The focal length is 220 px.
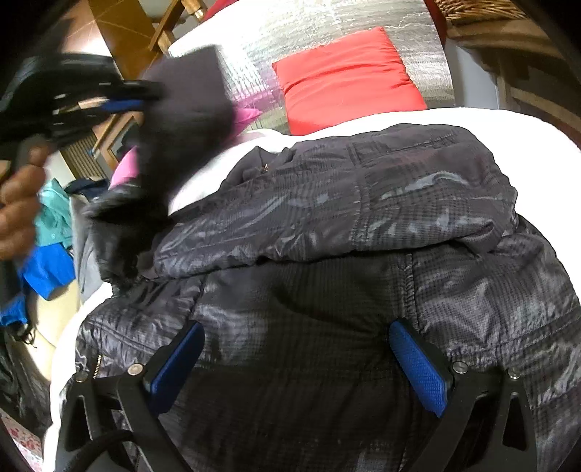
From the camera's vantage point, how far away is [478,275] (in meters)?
0.07

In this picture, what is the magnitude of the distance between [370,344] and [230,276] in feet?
0.34

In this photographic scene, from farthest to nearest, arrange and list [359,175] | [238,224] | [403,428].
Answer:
1. [238,224]
2. [359,175]
3. [403,428]

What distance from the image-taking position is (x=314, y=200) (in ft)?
0.45

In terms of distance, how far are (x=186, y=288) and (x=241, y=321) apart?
8.0cm

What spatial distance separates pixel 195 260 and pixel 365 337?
0.14 metres

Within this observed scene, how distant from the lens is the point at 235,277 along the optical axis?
0.15 m

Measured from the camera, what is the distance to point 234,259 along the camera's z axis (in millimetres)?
147

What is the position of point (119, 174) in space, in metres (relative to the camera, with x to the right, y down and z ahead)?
(-0.388, -0.180, 0.356)

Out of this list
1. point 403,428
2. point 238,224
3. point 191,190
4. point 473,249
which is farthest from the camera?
point 191,190

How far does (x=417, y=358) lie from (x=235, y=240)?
0.13 metres

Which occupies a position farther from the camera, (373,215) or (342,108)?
(342,108)

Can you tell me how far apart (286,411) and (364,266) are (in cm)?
7.5

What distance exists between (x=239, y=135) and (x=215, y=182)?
5.08 inches

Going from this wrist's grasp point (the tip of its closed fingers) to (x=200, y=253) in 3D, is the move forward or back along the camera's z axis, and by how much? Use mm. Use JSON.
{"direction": "forward", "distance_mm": 37}

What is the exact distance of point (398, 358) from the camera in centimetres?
7.2

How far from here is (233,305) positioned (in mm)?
129

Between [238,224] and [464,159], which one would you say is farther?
[238,224]

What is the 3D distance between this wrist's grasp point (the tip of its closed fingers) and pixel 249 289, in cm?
3.3

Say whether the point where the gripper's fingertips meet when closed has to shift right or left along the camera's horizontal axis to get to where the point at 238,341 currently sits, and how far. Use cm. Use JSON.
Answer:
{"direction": "left", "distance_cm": 3.0}

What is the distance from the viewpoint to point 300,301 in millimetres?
110

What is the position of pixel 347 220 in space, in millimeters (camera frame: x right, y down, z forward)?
(26, -18, 108)

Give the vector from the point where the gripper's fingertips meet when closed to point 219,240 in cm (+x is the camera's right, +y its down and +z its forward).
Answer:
(-5.7, -4.8, 3.2)

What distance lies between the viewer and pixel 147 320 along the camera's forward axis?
0.529 feet

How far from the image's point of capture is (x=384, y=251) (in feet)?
0.35

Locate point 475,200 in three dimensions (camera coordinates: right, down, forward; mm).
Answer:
(87, -27, 79)

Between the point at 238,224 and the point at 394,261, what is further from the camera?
the point at 238,224
